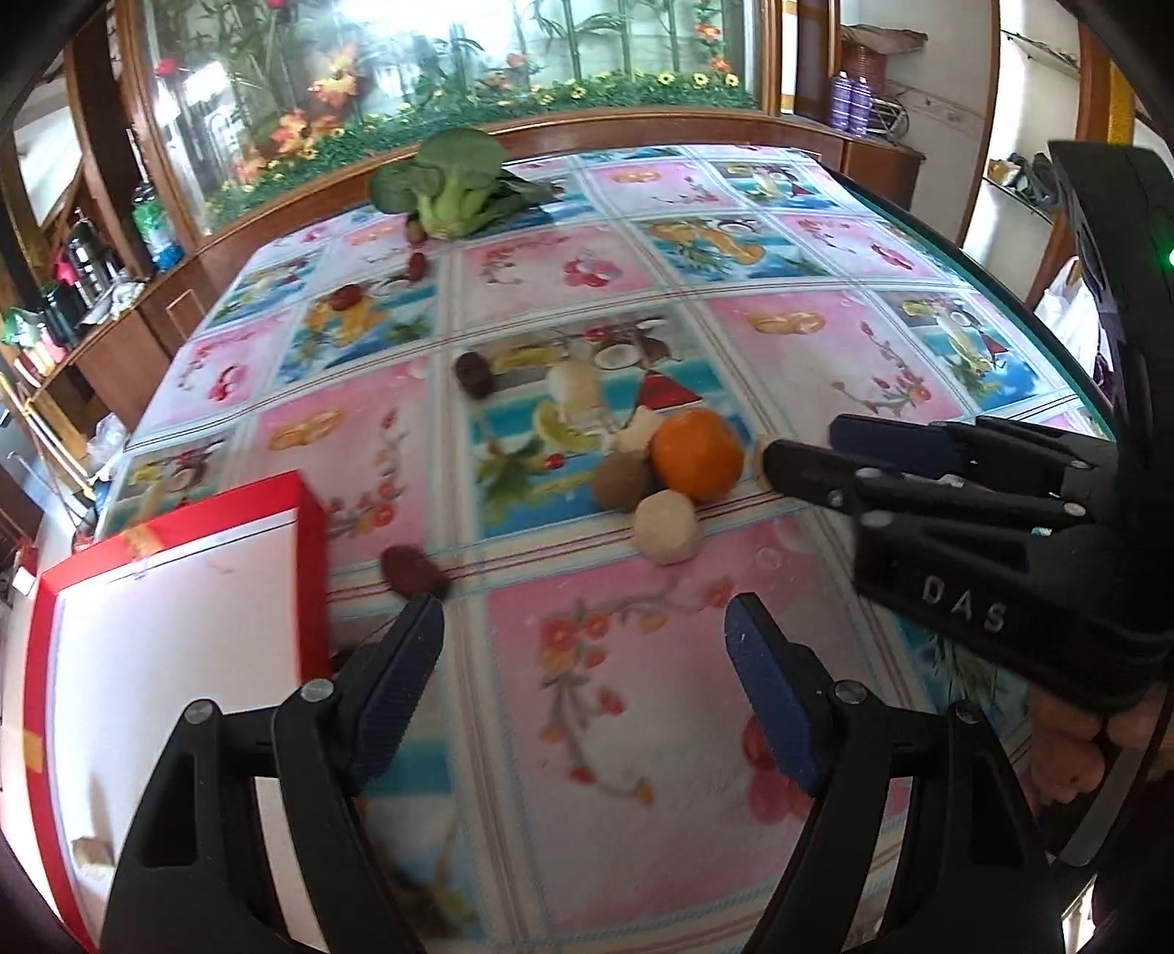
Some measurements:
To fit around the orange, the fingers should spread 1.2 inches.
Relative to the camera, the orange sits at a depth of 6.1 inches.
